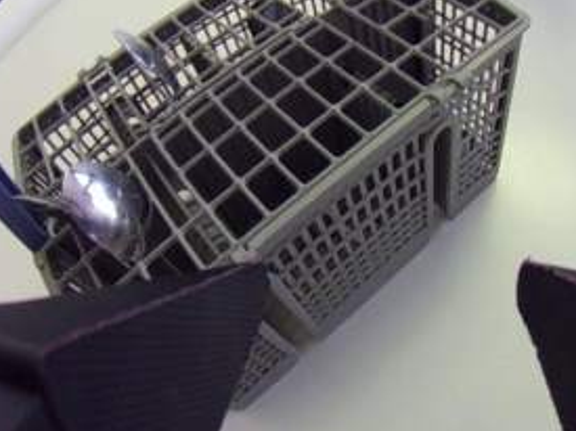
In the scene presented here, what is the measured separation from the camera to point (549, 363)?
0.08 m

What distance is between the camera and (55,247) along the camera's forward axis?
0.17 m

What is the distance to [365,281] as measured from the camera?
235 mm

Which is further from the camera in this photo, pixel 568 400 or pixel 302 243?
pixel 302 243

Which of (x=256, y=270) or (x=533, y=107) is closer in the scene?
(x=256, y=270)

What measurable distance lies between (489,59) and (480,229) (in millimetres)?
117

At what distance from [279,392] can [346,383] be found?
0.118 ft

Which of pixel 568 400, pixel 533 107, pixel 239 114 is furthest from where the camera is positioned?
pixel 533 107

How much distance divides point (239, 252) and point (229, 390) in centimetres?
6.0

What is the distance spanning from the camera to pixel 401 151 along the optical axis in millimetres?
172

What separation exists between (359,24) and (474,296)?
0.15 metres

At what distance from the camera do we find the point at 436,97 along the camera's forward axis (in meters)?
0.16

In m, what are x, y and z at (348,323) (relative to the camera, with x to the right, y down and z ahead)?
(0.031, 0.058, 0.251)

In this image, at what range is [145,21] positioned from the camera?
1.505 ft

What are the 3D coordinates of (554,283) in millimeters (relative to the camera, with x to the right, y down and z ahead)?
(51, 15, 81)

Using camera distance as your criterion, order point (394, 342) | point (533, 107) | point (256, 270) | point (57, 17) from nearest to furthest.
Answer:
point (256, 270) → point (394, 342) → point (533, 107) → point (57, 17)

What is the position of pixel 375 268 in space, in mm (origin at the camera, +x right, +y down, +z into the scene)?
(43, 27, 233)

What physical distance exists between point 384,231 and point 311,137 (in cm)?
6.5

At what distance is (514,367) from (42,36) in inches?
23.76

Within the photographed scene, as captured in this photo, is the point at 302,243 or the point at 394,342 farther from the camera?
the point at 394,342

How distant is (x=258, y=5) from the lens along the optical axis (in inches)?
8.64

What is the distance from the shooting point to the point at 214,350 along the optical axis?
3.45 inches

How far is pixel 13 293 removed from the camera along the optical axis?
325 millimetres
